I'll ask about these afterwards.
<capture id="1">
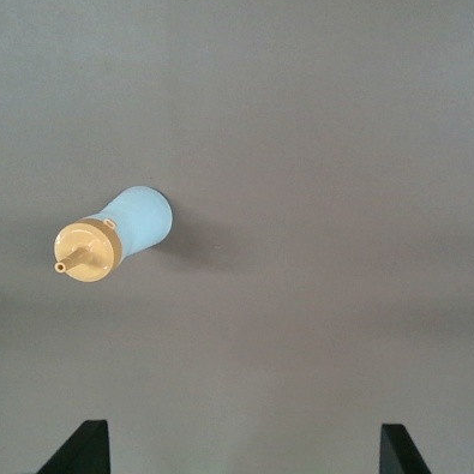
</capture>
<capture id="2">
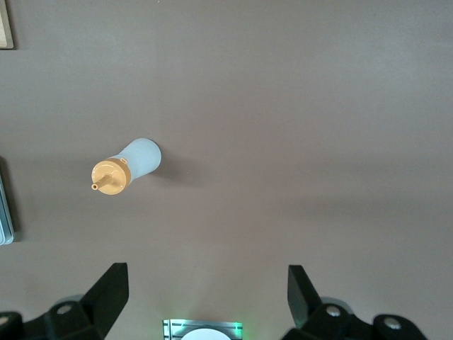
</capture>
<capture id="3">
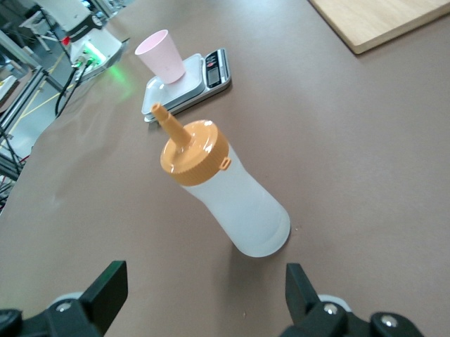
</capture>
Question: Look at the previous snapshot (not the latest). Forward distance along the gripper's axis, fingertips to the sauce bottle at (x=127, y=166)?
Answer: Roughly 10.2 inches ahead of the tips.

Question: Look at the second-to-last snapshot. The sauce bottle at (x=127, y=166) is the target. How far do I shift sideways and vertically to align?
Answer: You'd go 5.5 inches to the left and 1.5 inches up.

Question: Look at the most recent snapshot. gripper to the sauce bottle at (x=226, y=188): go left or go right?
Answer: Going by the photo, right.

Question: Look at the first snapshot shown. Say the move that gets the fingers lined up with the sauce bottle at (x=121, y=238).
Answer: About 5.0 inches to the left and 2.1 inches up.

